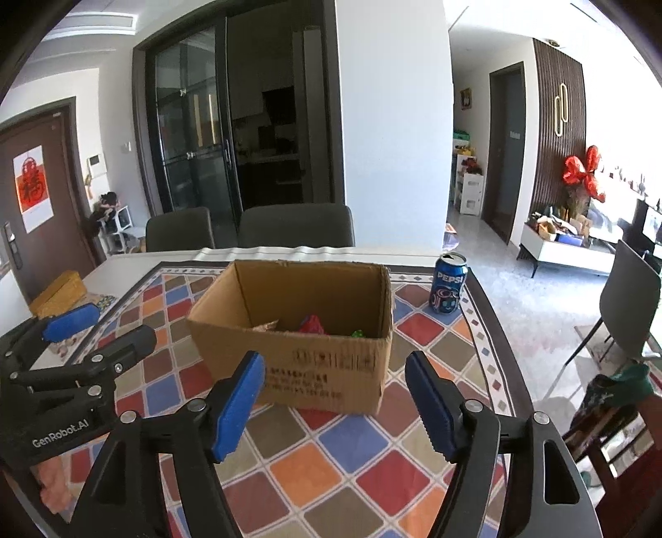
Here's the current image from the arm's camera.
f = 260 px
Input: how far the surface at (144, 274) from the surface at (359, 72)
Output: 130.5 cm
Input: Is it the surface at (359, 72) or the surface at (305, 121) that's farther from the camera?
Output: the surface at (305, 121)
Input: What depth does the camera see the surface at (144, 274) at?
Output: 67.1 cm
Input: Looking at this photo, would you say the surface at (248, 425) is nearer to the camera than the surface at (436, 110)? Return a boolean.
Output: true
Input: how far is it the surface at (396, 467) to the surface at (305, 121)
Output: 167.6 cm
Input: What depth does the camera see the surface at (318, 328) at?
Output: 35.9 cm
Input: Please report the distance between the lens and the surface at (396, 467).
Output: 23.9 cm
